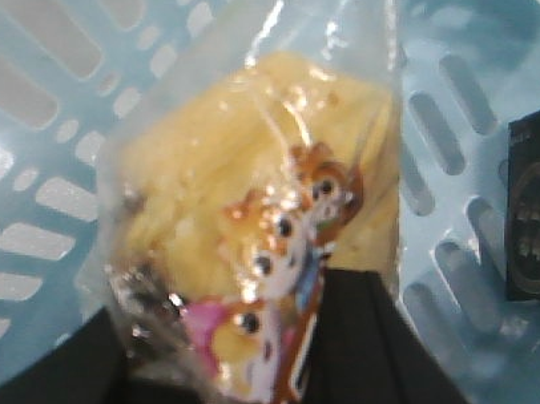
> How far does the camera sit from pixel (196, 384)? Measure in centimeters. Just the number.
8.9
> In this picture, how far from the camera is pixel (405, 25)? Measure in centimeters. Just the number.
29.1
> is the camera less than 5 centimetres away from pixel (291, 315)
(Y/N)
N
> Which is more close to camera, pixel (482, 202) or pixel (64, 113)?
pixel (64, 113)
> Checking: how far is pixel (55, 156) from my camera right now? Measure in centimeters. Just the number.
20.8
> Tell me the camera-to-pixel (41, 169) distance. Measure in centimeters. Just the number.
20.7
